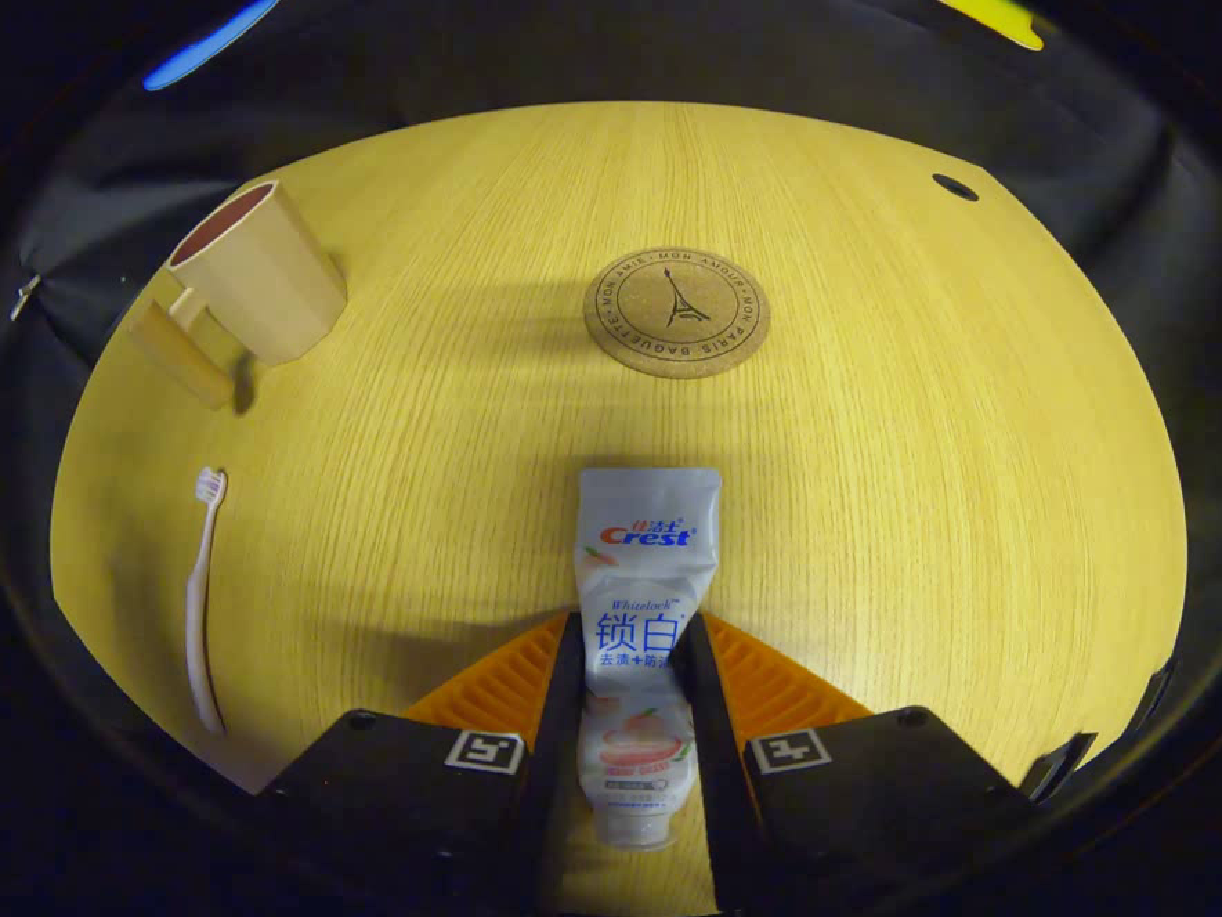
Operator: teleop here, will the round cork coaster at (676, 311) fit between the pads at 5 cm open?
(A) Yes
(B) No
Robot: B
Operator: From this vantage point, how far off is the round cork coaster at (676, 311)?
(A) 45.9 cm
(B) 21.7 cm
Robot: B
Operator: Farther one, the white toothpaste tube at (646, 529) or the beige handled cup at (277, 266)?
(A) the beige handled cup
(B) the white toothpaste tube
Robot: A
